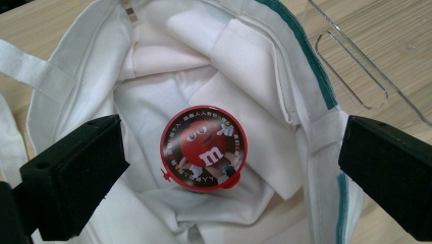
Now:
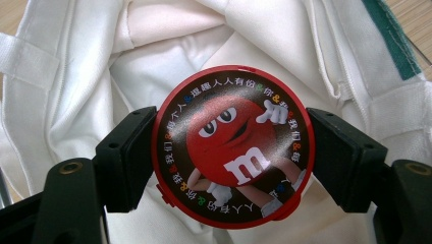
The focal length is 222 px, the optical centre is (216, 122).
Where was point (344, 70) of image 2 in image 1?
[294, 102]
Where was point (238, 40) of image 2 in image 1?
[220, 77]
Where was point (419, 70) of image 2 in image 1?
[336, 103]
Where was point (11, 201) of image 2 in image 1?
hidden
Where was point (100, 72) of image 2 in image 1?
[105, 94]
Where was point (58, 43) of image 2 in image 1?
[77, 69]
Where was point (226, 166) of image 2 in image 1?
[200, 156]
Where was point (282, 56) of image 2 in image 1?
[253, 91]
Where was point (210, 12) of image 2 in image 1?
[199, 55]
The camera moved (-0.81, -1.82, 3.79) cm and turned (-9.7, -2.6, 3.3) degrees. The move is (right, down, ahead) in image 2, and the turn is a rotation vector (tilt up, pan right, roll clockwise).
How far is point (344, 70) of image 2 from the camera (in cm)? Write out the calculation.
In image 1: (294, 102)
Lens distortion: small
Without the rotation = (294, 102) rotated by (9.7, 2.6, -3.3) degrees = (306, 57)
Shift in x = 306 - 344 = -38 px
Pixels from centre = 306 - 216 = 90 px
Depth = (focal length · move right - pixels from centre · move ahead) / shift = (222 · (-0.81) - 90 · 3.79) / (-38) = (-179.82 - 341.1) / (-38) = -520.92 / (-38) = 13.7 cm
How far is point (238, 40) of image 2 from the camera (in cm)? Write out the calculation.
In image 1: (220, 77)
Lens distortion: small
Without the rotation = (220, 77) rotated by (9.7, 2.6, -3.3) degrees = (227, 36)
Shift in x = 227 - 238 = -11 px
Pixels from centre = 227 - 216 = 11 px
Depth = (focal length · move right - pixels from centre · move ahead) / shift = (222 · (-0.81) - 11 · 3.79) / (-11) = (-179.82 - 41.69) / (-11) = -221.51 / (-11) = 20.1 cm
